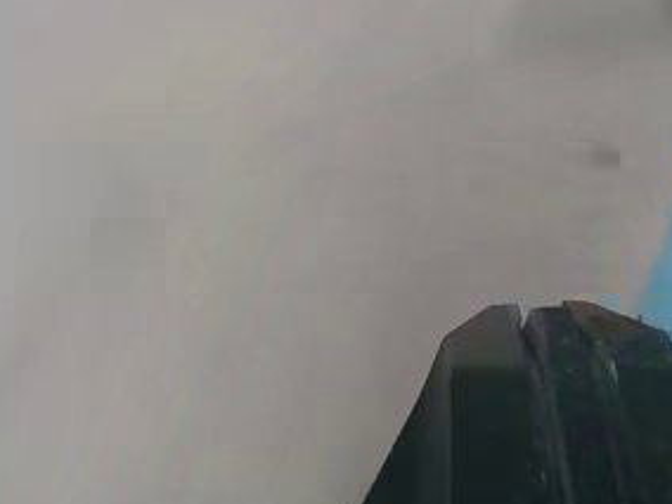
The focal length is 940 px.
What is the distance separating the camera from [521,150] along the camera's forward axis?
210 millimetres

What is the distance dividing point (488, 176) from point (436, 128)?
0.019m

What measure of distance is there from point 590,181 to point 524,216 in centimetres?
1.8

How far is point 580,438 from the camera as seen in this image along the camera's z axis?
0.063 metres

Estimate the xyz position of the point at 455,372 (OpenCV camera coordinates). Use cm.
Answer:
(0.9, 0.9, 7.2)

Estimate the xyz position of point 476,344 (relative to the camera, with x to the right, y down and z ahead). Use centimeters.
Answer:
(1.2, 0.8, 7.6)

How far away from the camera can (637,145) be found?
0.206 m

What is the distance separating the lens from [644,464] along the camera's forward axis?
0.201 feet

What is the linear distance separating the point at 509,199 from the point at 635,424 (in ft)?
0.461

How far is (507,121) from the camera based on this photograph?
0.216m

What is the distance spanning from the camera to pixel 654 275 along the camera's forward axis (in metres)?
0.182

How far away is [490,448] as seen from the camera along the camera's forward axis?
64 mm

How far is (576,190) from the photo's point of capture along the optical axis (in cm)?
20.1

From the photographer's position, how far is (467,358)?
7.4 centimetres

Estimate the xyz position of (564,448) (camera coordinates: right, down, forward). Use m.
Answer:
(0.016, 0.014, 0.063)
